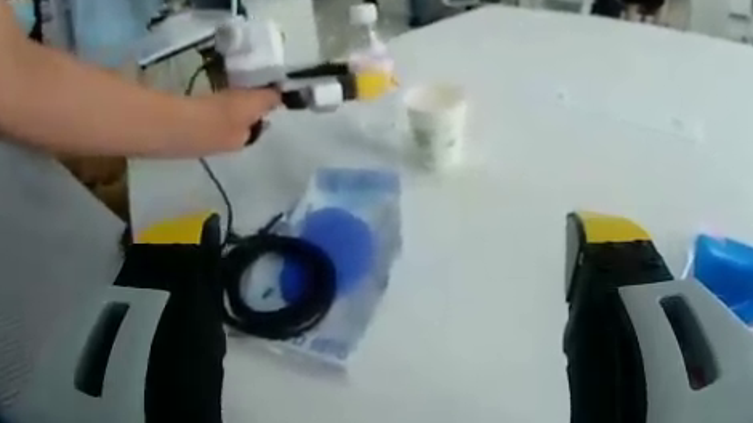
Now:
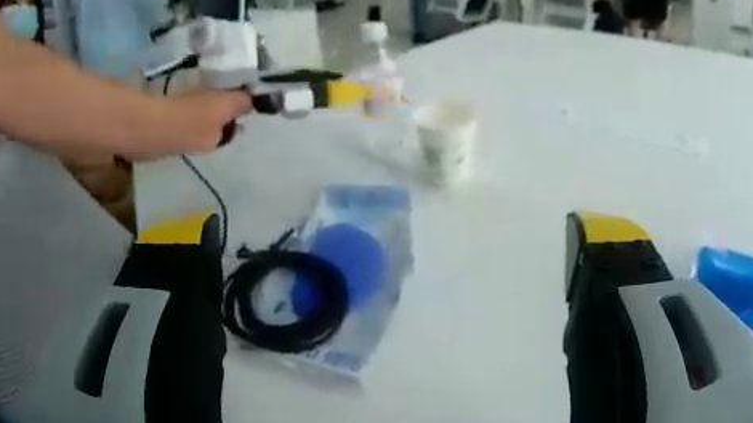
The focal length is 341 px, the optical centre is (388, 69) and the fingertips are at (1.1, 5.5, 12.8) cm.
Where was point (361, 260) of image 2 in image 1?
[350, 244]
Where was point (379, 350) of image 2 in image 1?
[367, 335]
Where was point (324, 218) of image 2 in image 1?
[314, 202]
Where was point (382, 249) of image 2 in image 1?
[371, 232]
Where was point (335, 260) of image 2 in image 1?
[324, 244]
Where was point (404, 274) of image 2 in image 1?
[393, 258]
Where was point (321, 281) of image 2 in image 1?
[309, 266]
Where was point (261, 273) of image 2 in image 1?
[250, 258]
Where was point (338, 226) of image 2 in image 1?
[328, 210]
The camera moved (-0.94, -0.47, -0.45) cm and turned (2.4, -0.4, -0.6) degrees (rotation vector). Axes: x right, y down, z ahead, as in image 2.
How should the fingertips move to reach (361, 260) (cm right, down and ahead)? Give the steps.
Match in image 1: (350, 244)
Lens distortion: too large to triangulate
Estimated depth ≈ 26.7 cm
Right of the camera ≈ -2.4 cm
Down from the camera ≈ 16.9 cm
Offset = (right, down, depth) - fingertips = (-2.4, 16.9, 26.7) - (1.1, 5.5, 12.8) = (-3.5, 11.4, 13.9) cm
Between the fingers? no
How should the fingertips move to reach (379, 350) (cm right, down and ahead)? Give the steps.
Match in image 1: (367, 335)
Lens distortion: too large to triangulate
Estimated depth ≈ 18.6 cm
Right of the camera ≈ -0.7 cm
Down from the camera ≈ 20.5 cm
Offset = (right, down, depth) - fingertips = (-0.7, 20.5, 18.6) - (1.1, 5.5, 12.8) = (-1.8, 15.0, 5.8) cm
Between the fingers? no
